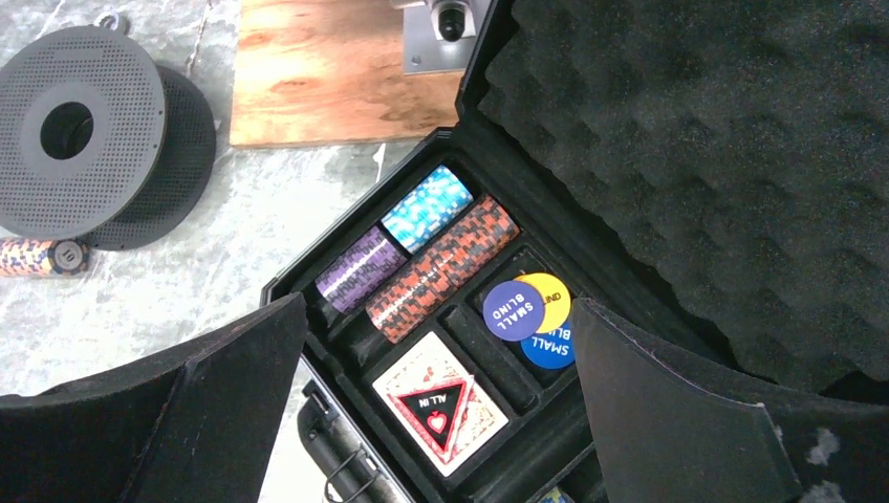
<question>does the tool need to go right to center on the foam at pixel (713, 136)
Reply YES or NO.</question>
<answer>YES</answer>
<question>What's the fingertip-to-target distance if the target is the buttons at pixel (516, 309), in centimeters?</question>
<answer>21.9</answer>
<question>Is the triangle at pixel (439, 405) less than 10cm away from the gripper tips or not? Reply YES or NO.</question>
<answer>NO</answer>
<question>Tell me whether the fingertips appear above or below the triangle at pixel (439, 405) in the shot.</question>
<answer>above</answer>
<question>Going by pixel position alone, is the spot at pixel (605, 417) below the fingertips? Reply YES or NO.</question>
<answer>YES</answer>
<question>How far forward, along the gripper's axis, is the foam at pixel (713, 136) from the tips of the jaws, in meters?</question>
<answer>0.121</answer>
